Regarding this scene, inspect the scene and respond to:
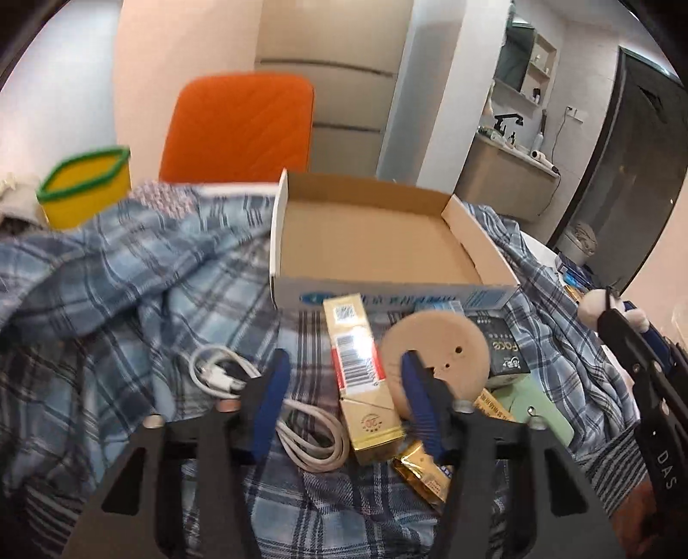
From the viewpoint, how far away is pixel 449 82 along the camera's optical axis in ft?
2.66

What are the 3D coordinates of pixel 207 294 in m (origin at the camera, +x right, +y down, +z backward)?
(-0.116, 0.006, -0.206)

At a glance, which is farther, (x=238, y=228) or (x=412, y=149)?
(x=412, y=149)

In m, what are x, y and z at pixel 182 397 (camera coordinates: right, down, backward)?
(-0.106, 0.073, -0.141)

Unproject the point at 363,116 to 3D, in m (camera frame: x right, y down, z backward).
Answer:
(0.079, -0.637, -0.838)

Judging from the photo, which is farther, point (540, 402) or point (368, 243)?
point (368, 243)

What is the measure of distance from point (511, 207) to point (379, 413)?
1730 mm

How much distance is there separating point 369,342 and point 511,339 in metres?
0.15

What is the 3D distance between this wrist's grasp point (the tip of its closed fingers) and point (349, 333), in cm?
1.3

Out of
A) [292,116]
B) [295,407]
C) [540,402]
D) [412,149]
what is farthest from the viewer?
[412,149]

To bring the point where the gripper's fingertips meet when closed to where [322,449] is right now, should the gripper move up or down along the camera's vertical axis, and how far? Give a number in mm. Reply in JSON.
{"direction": "down", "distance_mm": 55}

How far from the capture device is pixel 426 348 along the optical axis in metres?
0.17

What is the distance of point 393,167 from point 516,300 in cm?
132.9

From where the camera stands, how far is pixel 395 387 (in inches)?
6.14

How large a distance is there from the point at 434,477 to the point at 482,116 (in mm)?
1471

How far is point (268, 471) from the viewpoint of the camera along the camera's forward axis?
12.1cm

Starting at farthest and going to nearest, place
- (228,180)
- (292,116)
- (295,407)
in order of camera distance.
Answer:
(228,180) > (292,116) > (295,407)

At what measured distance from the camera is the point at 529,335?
0.21 metres

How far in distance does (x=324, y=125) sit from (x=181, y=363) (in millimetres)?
949

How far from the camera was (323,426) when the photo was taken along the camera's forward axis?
138mm

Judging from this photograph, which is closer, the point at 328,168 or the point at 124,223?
the point at 124,223

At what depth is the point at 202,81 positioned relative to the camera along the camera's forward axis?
0.40 m

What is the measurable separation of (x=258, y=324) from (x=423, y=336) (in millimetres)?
123

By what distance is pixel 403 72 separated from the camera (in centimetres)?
109.1

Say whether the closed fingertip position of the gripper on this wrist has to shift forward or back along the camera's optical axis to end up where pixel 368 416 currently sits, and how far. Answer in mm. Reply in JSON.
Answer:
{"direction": "back", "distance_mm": 28}

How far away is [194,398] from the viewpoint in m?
0.14

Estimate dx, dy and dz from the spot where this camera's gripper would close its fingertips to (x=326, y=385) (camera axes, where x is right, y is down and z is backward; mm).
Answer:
(-11, 29, -33)
